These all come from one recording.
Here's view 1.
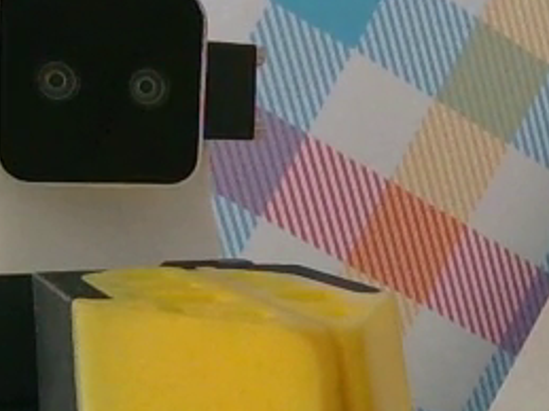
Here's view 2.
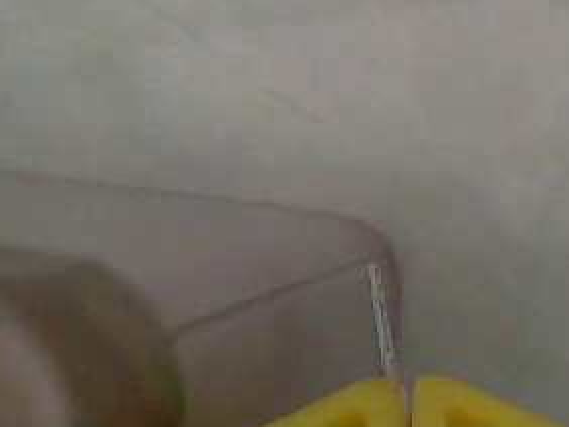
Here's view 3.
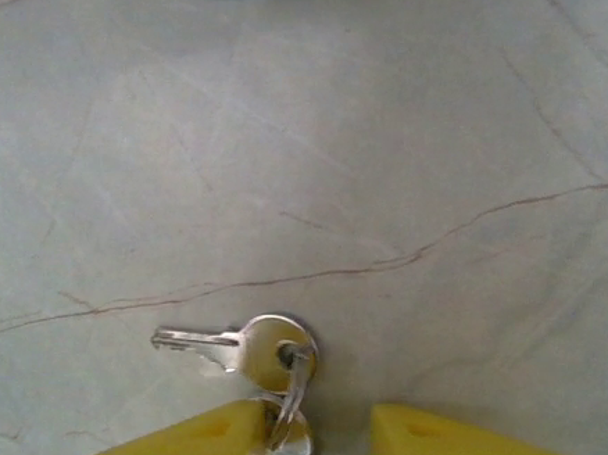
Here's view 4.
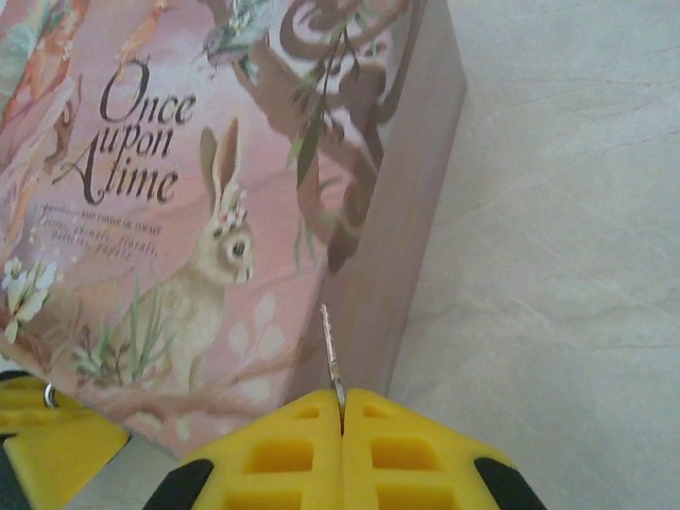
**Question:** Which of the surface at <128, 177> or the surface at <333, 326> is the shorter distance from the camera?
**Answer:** the surface at <333, 326>

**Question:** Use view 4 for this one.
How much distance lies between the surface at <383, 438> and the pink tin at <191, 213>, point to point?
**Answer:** approx. 9.1 cm

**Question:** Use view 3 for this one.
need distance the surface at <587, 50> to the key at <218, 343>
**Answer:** approx. 7.2 cm

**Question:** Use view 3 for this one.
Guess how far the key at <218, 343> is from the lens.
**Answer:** approx. 9.6 cm

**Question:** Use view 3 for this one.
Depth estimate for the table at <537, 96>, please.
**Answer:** approx. 7.2 cm

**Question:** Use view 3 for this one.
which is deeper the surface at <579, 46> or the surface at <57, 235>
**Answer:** the surface at <57, 235>

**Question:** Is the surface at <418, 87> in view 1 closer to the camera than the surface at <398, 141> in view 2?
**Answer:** nope

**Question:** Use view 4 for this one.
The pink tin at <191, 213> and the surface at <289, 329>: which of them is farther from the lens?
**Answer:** the pink tin at <191, 213>

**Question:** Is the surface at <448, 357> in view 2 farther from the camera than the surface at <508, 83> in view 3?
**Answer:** yep

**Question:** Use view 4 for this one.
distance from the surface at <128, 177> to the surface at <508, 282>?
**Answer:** approx. 14.9 cm

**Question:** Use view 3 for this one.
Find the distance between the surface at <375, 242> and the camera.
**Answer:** approx. 8.4 cm

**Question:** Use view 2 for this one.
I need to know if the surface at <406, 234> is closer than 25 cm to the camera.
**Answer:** yep

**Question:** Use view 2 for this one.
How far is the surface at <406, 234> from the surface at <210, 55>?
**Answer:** approx. 5.4 cm

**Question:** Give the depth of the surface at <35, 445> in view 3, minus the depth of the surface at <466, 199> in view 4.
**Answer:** -6.7 cm

